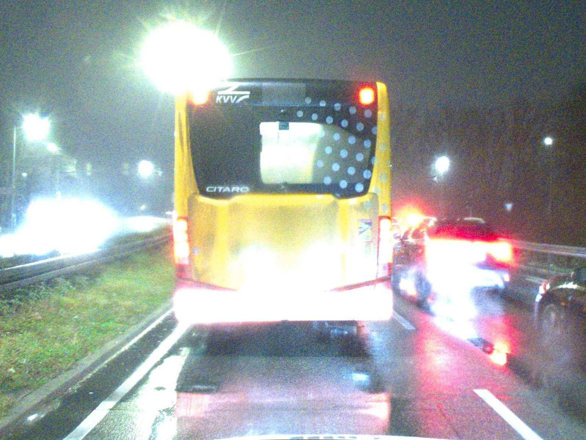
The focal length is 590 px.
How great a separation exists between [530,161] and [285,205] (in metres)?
35.4

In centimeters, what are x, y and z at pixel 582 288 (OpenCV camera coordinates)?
(293, 66, 594)

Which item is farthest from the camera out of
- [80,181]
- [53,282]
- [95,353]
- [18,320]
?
[80,181]

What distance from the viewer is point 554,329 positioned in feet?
21.6

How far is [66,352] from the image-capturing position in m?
6.29

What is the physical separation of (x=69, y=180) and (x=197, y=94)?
66.9 m

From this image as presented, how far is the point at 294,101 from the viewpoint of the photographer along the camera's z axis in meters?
6.53

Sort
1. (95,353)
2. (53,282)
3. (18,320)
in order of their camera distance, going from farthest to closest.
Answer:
(53,282) → (18,320) → (95,353)

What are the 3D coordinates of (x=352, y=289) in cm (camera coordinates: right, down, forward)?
(66, 73, 655)

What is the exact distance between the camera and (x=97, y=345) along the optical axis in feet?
22.2

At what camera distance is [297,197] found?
653 cm

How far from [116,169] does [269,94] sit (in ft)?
190

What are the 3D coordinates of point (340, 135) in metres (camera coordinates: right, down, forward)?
(0.52, -0.90, 6.54)

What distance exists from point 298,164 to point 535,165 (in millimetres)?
34788

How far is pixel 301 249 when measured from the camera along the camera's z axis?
256 inches

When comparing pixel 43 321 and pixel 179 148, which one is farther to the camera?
pixel 43 321

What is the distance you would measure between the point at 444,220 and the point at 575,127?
91.8ft

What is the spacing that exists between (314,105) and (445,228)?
553 cm

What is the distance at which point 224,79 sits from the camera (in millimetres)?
6536

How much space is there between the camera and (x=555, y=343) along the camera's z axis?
656cm

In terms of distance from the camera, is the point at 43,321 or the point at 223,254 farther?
the point at 43,321

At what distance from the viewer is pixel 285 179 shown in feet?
21.4

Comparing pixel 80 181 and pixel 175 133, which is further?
pixel 80 181
